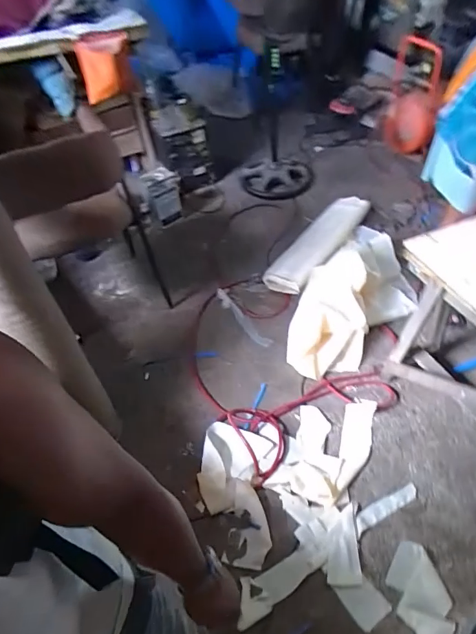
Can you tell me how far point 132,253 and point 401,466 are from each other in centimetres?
165.3

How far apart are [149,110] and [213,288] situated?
1.072 metres

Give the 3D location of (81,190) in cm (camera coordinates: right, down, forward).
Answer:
(-44.0, -33.0, 141.9)

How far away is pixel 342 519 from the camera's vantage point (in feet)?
3.801

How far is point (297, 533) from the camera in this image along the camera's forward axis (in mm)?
1146

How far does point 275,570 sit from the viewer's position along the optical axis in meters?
1.078

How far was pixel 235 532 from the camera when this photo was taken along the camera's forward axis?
1.180m

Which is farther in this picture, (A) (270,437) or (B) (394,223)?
(B) (394,223)

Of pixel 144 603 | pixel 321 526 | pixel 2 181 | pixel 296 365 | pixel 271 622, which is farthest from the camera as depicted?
pixel 296 365

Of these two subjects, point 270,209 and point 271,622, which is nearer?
point 271,622

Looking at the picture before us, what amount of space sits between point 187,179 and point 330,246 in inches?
38.61

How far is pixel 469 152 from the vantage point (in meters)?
1.410

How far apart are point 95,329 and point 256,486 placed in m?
1.059

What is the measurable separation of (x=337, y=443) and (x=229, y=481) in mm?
414

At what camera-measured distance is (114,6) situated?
217.0cm

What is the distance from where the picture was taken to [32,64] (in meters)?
1.950

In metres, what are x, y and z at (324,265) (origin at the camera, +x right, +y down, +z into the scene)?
(0.396, -0.191, 1.842)

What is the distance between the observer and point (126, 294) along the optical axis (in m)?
2.073

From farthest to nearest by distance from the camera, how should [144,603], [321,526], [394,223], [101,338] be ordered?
1. [394,223]
2. [101,338]
3. [321,526]
4. [144,603]

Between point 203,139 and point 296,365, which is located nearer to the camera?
point 296,365

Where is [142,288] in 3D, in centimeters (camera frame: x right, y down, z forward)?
(-43.2, -8.7, 212.6)

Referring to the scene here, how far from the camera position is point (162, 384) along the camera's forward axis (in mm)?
1668

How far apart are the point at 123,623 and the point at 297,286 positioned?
5.239 feet
